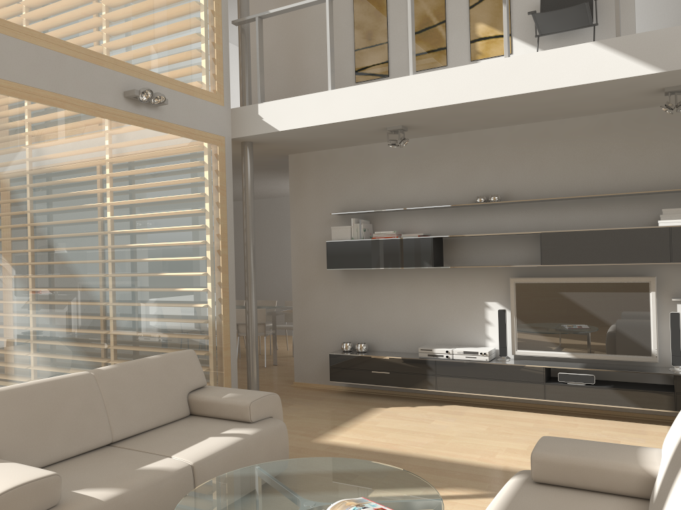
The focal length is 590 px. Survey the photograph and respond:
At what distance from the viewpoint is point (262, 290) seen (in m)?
11.8

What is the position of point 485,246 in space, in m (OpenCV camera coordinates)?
(1.43, -0.09, 5.79)

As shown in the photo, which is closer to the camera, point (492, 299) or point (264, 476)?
point (264, 476)

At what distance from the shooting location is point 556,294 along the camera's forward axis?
17.7 ft

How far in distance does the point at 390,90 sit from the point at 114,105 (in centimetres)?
227

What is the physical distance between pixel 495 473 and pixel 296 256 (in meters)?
3.60

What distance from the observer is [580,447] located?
8.80 feet

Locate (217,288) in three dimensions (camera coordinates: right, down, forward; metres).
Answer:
(-1.18, 0.32, 5.66)

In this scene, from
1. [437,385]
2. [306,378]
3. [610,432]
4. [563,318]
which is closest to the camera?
[610,432]

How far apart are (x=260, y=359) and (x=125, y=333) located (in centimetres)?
422

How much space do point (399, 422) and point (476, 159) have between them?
2.64 meters

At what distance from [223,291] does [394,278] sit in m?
1.79

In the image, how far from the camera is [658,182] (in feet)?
16.6

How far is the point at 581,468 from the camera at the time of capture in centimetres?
255

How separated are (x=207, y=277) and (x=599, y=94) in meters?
3.71

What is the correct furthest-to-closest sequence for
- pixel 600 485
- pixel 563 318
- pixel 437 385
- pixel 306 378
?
pixel 306 378
pixel 437 385
pixel 563 318
pixel 600 485

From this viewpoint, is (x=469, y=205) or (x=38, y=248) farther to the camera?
(x=469, y=205)

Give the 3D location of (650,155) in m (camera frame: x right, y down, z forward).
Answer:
(2.68, -0.86, 5.10)

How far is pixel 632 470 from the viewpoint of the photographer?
2458 mm

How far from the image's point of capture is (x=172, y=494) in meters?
2.94

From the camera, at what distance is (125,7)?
15.6ft

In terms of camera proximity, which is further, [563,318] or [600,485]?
[563,318]

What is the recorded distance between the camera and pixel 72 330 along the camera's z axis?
426 cm
